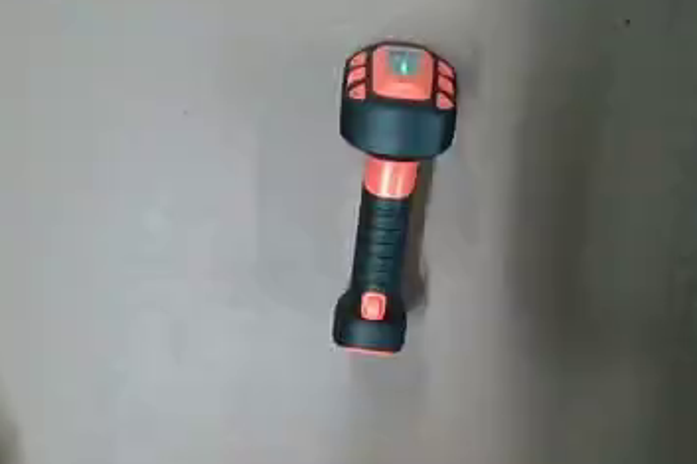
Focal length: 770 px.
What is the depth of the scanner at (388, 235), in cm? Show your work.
Real size ≈ 19.6 cm
Edge pixels: (379, 353), (403, 42)
Size in pixels = √((403 - 379)² + (353 - 42)²) = 312 px
Distance from the camera = focal length × real size / size in pixels = 770 × 19.6 / 312 = 48.4 cm
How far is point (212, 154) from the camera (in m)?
0.537
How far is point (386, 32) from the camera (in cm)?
50.7
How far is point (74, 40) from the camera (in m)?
0.521
